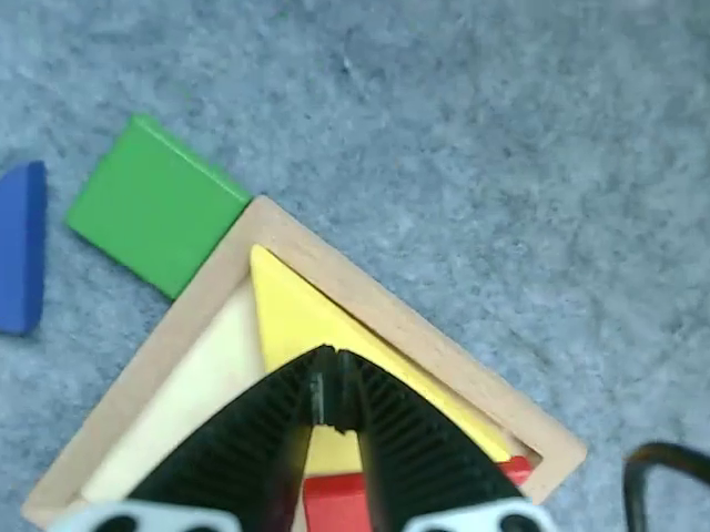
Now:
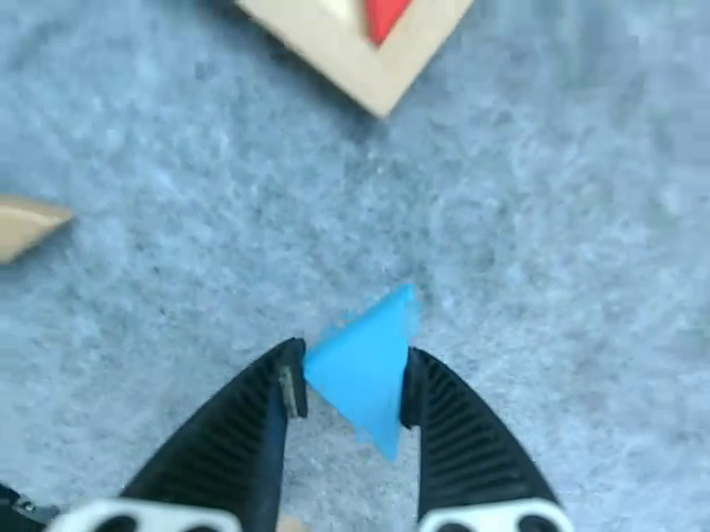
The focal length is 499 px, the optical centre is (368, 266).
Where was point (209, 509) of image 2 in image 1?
on the gripper
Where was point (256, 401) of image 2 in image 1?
on the gripper
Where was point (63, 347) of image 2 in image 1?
out of view
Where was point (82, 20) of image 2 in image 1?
out of view
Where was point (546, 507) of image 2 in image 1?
on the gripper
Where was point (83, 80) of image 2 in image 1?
out of view
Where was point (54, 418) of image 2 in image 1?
out of view
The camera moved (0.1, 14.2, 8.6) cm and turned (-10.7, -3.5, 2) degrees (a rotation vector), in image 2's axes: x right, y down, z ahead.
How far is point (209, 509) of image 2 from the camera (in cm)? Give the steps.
Match in image 1: it moves with the camera, so can't triangulate
Depth by eye ≈ 7.6 cm
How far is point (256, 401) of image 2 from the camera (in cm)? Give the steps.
Match in image 1: it moves with the camera, so can't triangulate
Depth by eye ≈ 10.1 cm
